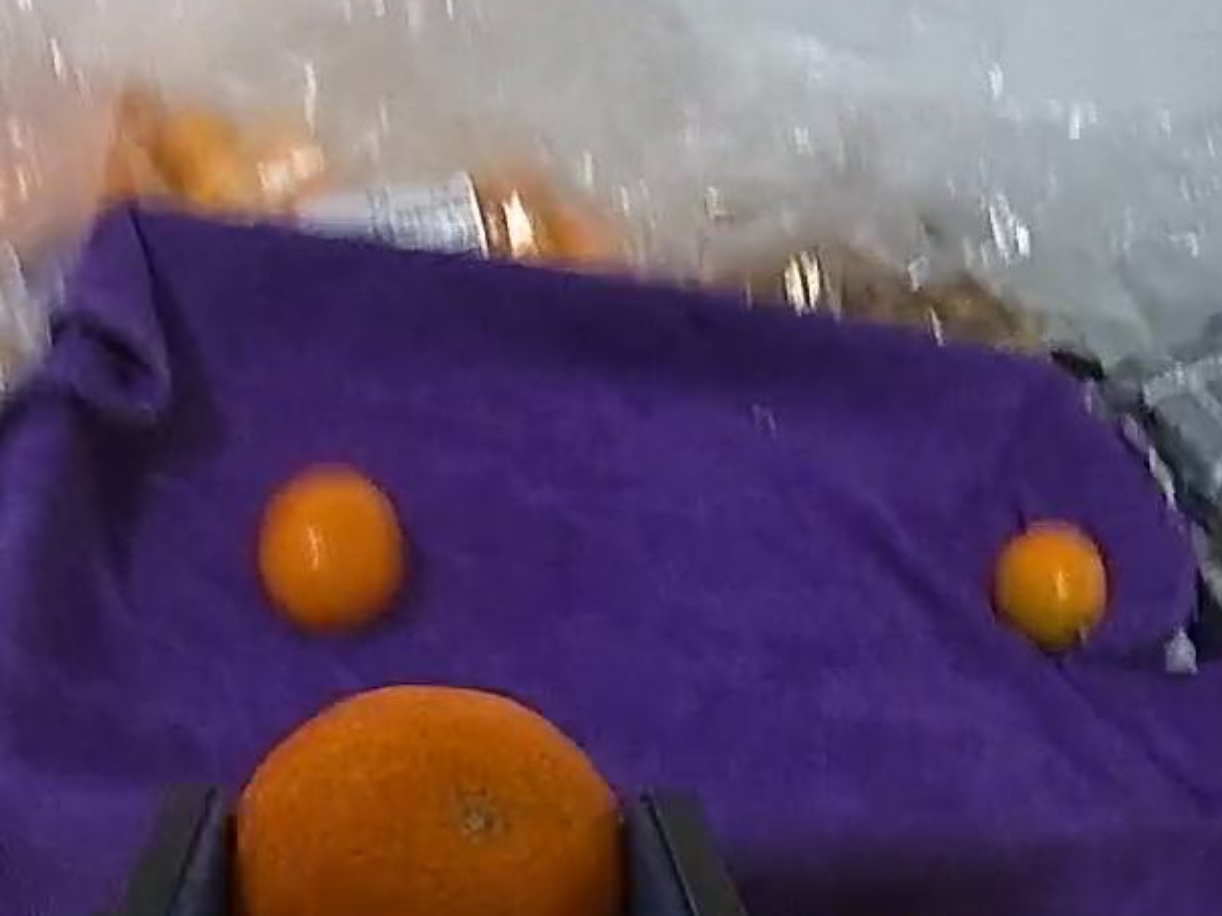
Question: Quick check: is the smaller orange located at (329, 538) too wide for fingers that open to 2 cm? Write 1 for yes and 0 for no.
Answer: 1

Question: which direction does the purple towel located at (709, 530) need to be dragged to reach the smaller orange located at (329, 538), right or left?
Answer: left

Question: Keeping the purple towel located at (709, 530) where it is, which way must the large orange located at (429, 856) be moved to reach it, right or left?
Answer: right

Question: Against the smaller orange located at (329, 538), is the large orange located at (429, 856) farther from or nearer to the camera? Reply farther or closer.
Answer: closer

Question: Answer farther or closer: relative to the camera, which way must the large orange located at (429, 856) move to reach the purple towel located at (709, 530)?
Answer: farther

